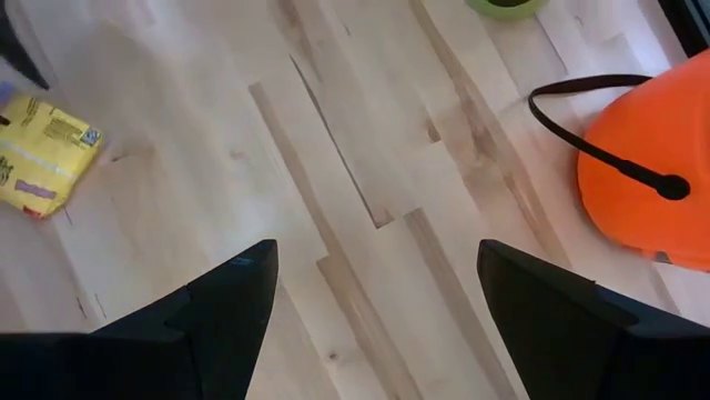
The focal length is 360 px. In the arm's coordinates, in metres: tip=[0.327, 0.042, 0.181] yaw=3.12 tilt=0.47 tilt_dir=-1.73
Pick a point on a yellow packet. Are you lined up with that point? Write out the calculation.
Yellow packet: at (50, 142)
Spot straight below the gripper: (351, 246)
Error right in the image ≈ -0.229 m
Error up in the image ≈ 0.078 m
Image right, in the arm's axes = (cos(yaw), sin(yaw)) = (cos(3.12), sin(3.12)) = (-1.000, 0.022)
Image up, in the arm's axes = (-sin(yaw), cos(yaw)) = (-0.022, -1.000)
Move = error right × image right + error up × image up = -0.229 × (-1.000, 0.022) + 0.078 × (-0.022, -1.000) = (0.227, -0.083) m
Target = tip + move = (0.327, 0.042) + (0.227, -0.083) = (0.554, -0.041) m
Distance to move = √(0.227² + (-0.083)²) = 0.242 m
Lined up (within 0.02 m)? 0.242 ≥ 0.02, so no
